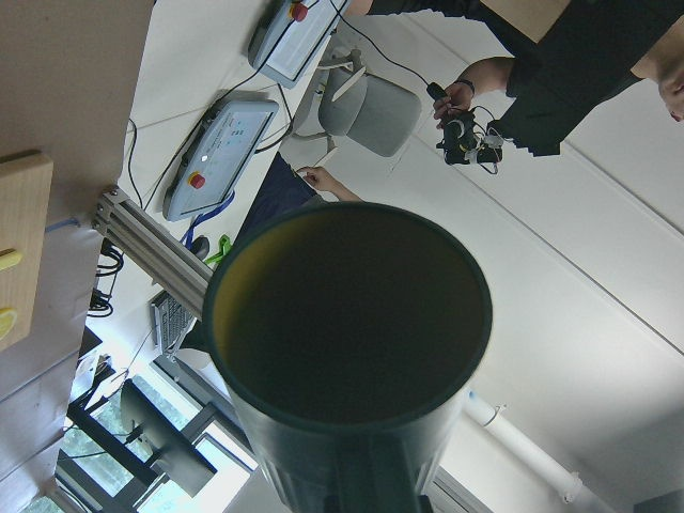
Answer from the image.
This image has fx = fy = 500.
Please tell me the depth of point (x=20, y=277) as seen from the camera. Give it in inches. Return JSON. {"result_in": 23}
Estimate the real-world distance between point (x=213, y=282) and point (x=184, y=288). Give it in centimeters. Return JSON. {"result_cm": 51}
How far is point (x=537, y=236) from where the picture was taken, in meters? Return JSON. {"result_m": 2.40}
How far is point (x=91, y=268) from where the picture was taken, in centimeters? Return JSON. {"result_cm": 76}
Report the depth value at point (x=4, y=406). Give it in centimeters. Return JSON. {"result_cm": 84}
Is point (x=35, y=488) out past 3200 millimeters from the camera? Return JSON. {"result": false}
